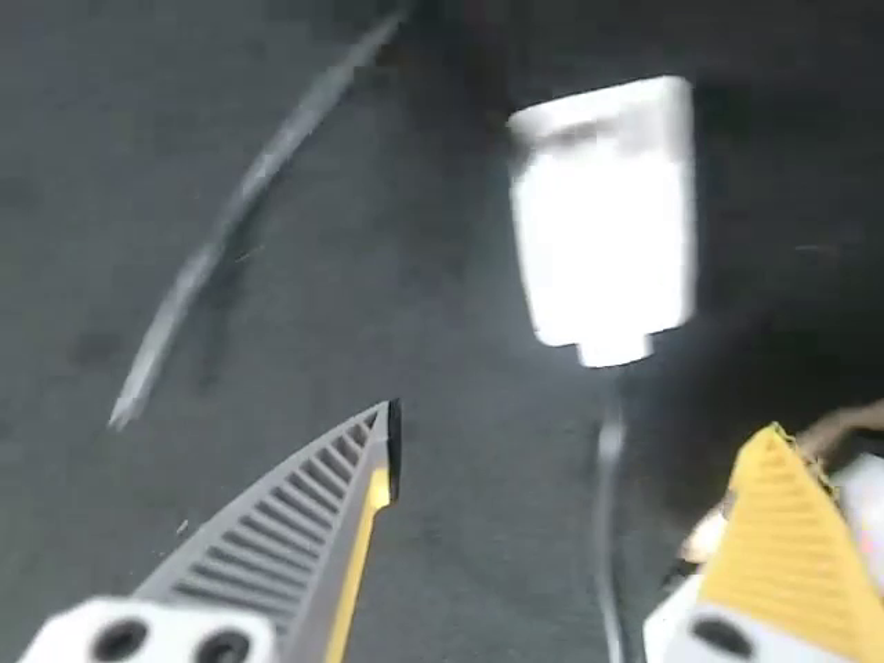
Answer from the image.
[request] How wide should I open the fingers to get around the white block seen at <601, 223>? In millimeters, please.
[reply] 40 mm
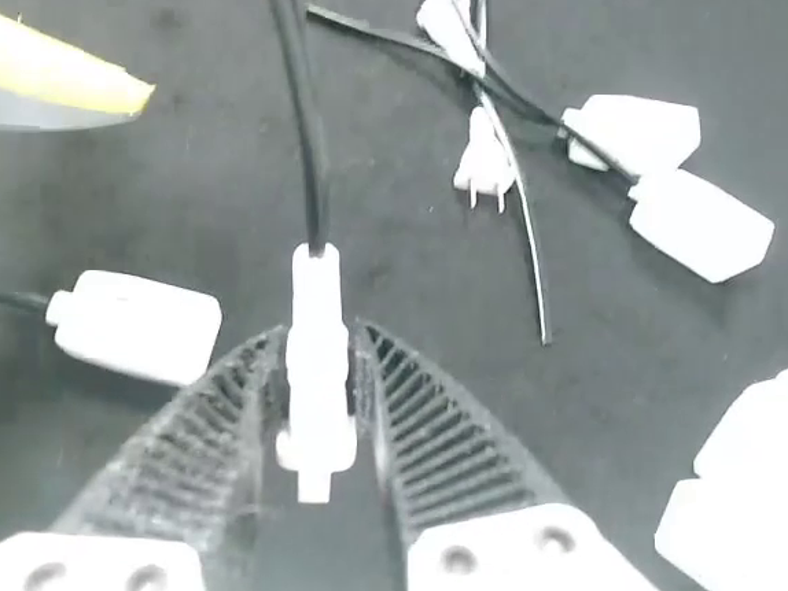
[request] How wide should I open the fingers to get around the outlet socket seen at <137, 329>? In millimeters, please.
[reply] 35 mm
